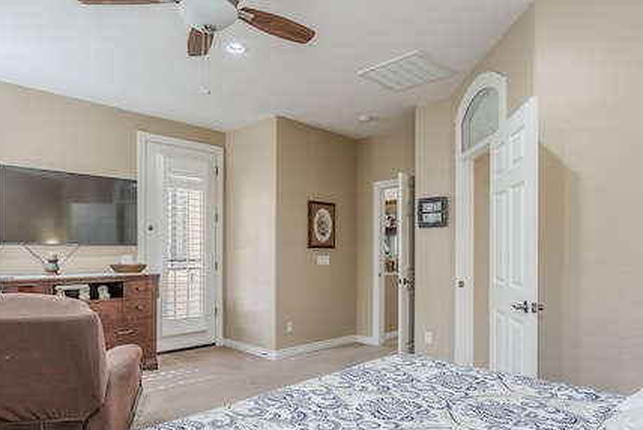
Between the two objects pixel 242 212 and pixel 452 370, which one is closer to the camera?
pixel 452 370

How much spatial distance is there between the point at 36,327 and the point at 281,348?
3.17 metres

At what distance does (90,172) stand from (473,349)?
4143 mm

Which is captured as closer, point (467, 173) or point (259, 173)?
point (467, 173)

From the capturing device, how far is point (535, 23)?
259 cm

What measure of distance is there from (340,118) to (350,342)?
9.44 ft

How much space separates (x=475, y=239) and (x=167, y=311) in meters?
3.43

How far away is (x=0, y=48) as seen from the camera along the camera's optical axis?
3.10m

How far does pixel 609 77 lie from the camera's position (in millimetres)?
2303

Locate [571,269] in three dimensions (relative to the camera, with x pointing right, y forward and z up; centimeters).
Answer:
(141, 233, -32)

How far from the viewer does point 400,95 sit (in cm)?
410

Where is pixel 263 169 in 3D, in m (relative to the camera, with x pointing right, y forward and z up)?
(-0.69, 4.82, 0.52)

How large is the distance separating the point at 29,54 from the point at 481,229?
4.00 m

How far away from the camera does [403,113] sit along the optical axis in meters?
4.67

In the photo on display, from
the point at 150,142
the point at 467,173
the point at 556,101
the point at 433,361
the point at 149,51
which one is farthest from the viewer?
the point at 150,142

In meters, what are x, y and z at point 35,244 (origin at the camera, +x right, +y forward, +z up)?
(-2.70, 3.73, -0.29)

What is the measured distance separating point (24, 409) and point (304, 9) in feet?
8.67

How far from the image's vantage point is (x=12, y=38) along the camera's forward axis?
2947 millimetres

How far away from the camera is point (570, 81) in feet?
8.02

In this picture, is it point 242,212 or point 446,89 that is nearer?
point 446,89

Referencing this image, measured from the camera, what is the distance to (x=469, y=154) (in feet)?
11.9

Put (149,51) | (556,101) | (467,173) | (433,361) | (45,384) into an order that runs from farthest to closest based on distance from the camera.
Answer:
(467,173), (149,51), (556,101), (433,361), (45,384)

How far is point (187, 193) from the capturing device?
4.90 metres
